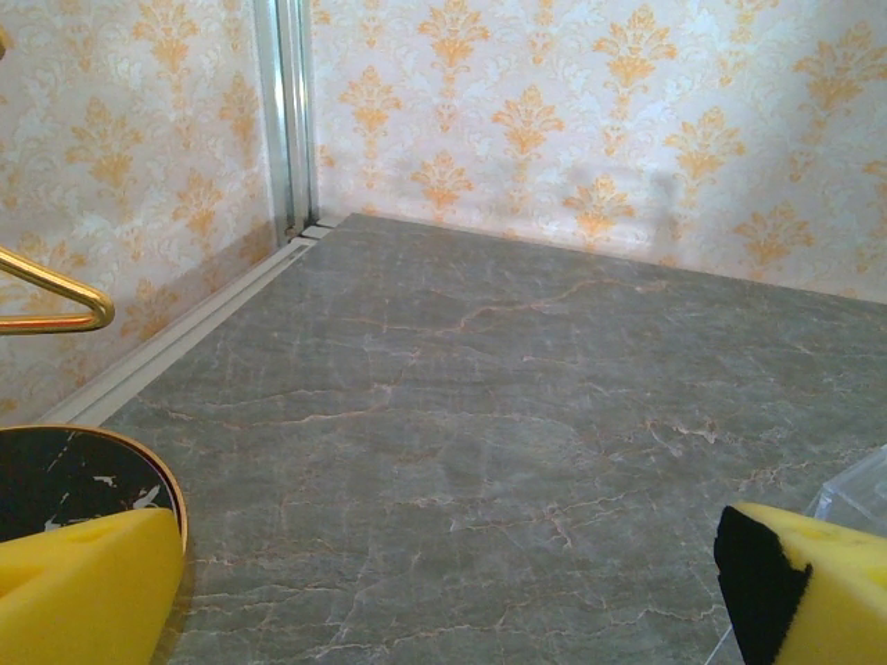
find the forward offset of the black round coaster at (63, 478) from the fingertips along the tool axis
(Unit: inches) Approx. 3.8 inches.
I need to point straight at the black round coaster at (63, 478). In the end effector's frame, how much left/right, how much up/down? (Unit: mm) You'd move 151 millimetres to the left and 73 millimetres down.
